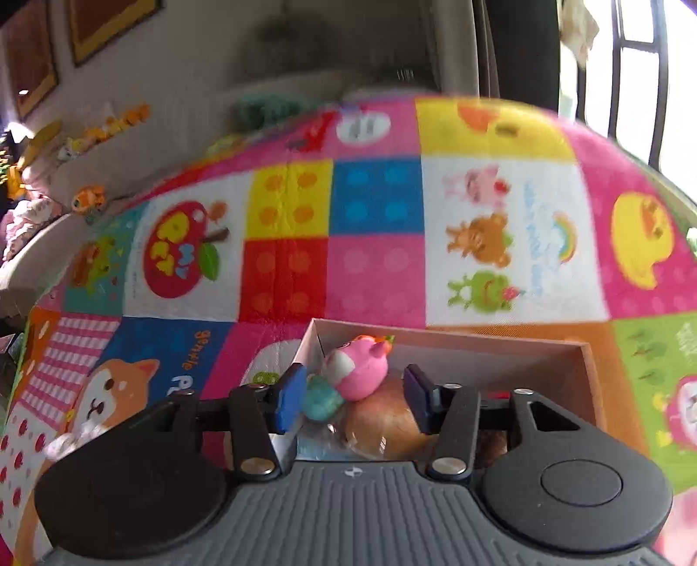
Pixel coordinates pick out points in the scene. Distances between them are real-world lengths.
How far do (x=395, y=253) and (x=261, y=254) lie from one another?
14.5cm

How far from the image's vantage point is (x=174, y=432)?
0.207 ft

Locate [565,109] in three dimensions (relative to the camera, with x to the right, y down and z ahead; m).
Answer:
(0.799, -0.695, 0.882)

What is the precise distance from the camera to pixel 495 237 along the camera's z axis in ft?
1.001

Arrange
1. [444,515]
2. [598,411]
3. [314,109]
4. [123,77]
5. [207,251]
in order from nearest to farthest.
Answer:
[444,515] → [598,411] → [207,251] → [314,109] → [123,77]

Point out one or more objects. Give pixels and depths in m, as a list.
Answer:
- pink-and-teal toy (357,374): 0.183 m
- open box (586,374): 0.162 m
- round bun (384,424): 0.172 m
- patchwork play mat (375,204): 0.333 m

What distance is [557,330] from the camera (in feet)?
0.873

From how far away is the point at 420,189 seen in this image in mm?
328

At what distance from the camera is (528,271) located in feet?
0.969

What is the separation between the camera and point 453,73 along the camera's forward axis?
0.546 meters

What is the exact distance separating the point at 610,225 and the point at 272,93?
947 mm

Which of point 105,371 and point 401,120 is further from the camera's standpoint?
point 401,120

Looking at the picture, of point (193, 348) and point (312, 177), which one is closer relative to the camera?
point (193, 348)

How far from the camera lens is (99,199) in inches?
43.53

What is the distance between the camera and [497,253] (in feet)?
0.995

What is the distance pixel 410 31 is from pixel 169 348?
114.3cm

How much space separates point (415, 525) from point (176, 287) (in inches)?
15.54

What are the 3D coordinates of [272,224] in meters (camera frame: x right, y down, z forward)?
(-0.090, -0.078, 0.348)
